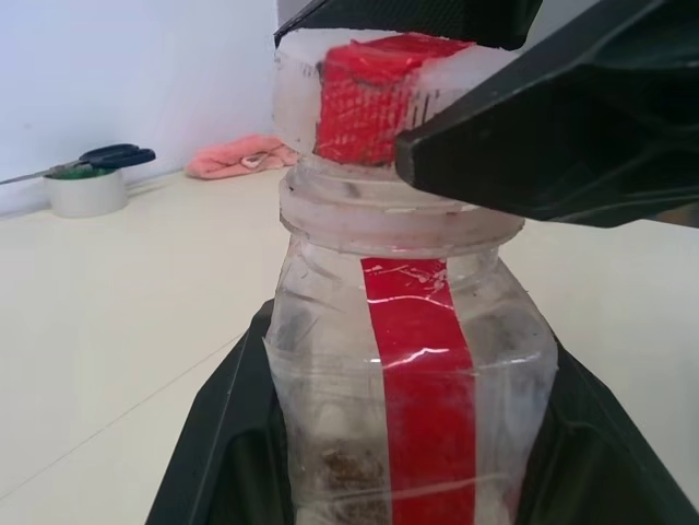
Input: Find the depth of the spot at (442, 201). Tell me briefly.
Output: The spot at (442, 201) lies at roughly 6.1 cm from the camera.
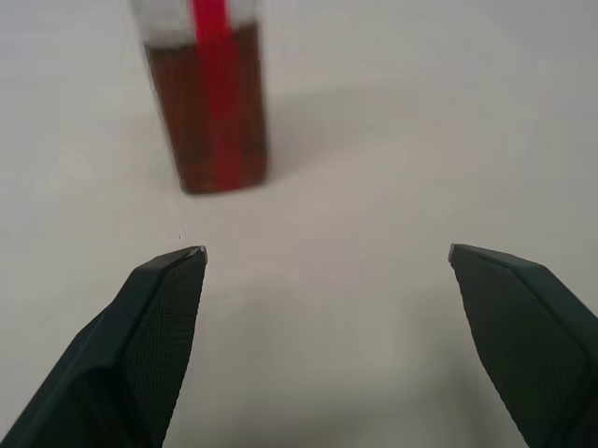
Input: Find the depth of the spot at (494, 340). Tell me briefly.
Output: The spot at (494, 340) lies at roughly 8.0 cm from the camera.
